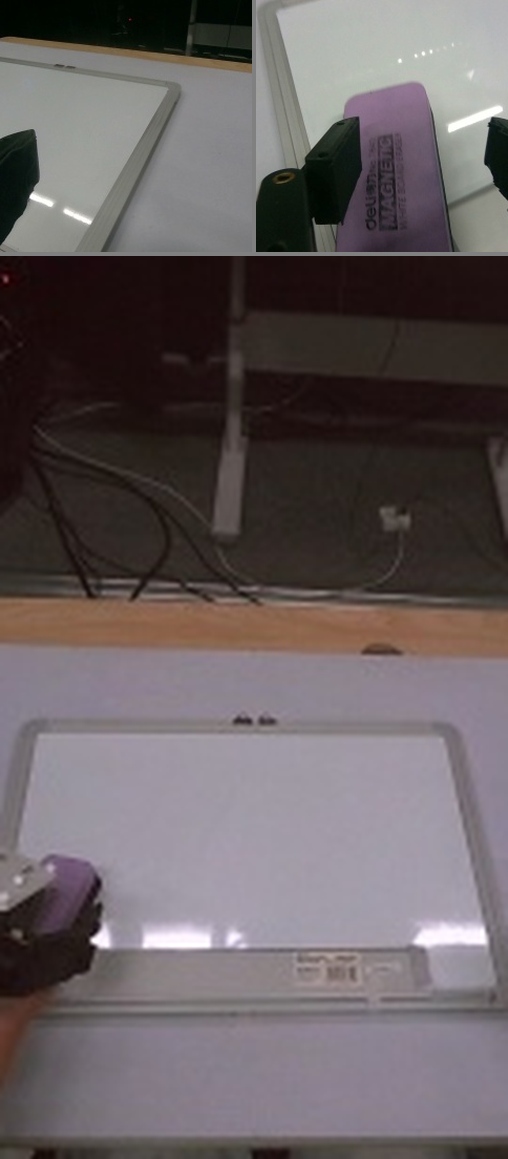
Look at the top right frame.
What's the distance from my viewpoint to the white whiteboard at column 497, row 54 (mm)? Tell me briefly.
The camera sees the white whiteboard at column 497, row 54 at a depth of 188mm.
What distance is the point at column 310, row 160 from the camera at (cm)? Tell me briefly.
In this image, the depth of the point at column 310, row 160 is roughly 6.9cm.
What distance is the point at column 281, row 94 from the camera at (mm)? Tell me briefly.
The point at column 281, row 94 has a depth from the camera of 188mm.
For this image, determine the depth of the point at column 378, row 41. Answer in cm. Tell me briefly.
The distance between the lens and the point at column 378, row 41 is 20.8cm.
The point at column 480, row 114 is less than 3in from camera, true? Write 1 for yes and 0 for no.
0
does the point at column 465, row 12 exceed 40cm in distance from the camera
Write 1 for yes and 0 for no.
0
